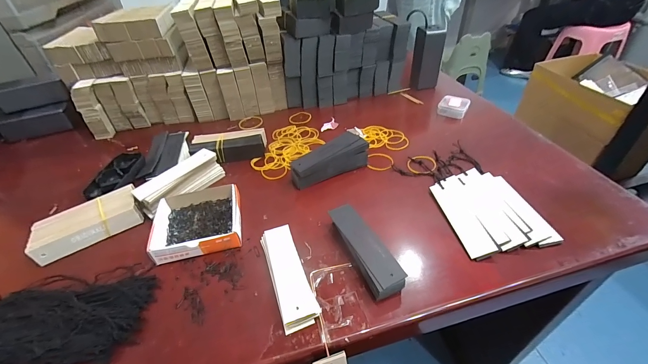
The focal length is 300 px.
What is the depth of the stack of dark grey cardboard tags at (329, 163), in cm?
49.6
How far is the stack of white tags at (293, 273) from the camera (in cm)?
35.5
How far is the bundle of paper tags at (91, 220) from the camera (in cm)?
43.0
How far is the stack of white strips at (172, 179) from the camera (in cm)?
47.6
